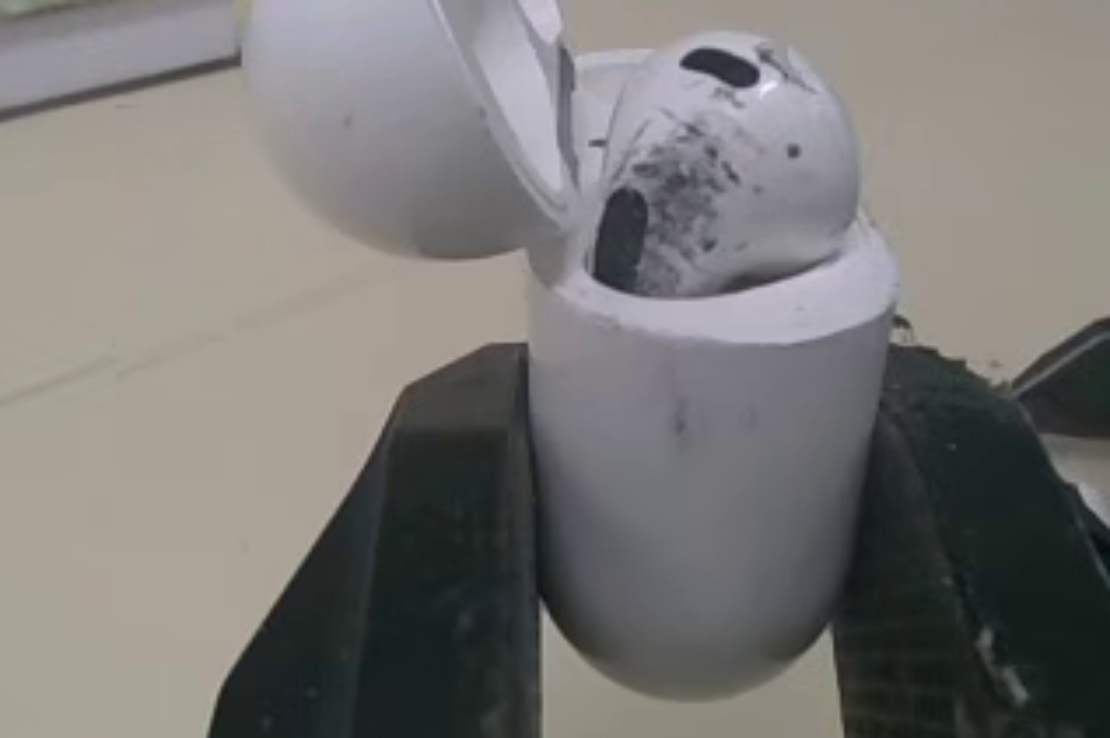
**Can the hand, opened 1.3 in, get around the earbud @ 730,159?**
yes

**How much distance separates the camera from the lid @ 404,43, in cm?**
6.7 cm

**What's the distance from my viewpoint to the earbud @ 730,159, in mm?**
71 mm

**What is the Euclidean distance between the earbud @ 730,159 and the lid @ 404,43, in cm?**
1.8 cm

